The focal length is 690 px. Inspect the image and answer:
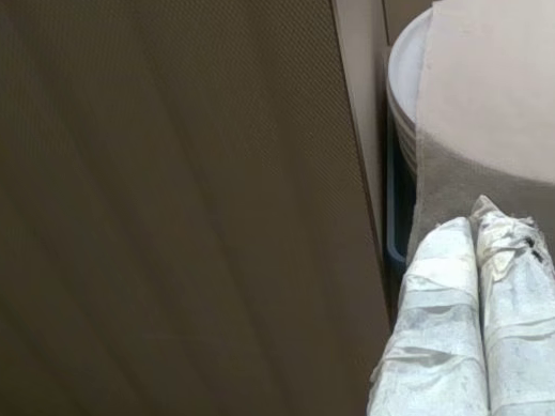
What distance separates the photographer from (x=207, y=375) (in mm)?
431

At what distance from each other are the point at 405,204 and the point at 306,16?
0.169m

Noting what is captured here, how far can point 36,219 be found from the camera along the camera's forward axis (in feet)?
1.185

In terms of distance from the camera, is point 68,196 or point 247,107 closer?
point 247,107

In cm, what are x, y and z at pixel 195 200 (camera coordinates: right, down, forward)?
(-3.6, -0.3, 33.9)

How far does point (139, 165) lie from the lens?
330 millimetres

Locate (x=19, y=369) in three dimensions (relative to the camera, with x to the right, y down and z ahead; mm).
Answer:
(-152, 99, 445)

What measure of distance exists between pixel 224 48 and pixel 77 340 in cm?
21.5

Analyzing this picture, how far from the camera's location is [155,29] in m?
0.285

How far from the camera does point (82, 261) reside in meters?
0.376

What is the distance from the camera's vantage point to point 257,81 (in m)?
0.293

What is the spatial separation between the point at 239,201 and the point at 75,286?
0.368 ft

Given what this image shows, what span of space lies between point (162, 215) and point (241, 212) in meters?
0.038

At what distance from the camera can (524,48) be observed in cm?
45.0

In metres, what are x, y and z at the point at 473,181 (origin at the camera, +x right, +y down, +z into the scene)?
(0.107, -0.015, 0.365)

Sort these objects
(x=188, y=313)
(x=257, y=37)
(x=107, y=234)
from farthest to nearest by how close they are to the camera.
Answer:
(x=188, y=313) → (x=107, y=234) → (x=257, y=37)

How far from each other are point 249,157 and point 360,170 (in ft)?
0.164

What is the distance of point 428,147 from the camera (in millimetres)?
389

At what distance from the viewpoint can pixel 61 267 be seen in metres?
0.382

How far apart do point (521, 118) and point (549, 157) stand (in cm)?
4.1

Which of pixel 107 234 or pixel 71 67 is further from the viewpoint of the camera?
pixel 107 234

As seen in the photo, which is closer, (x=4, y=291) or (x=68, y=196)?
(x=68, y=196)

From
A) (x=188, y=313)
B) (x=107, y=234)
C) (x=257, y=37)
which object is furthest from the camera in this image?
(x=188, y=313)
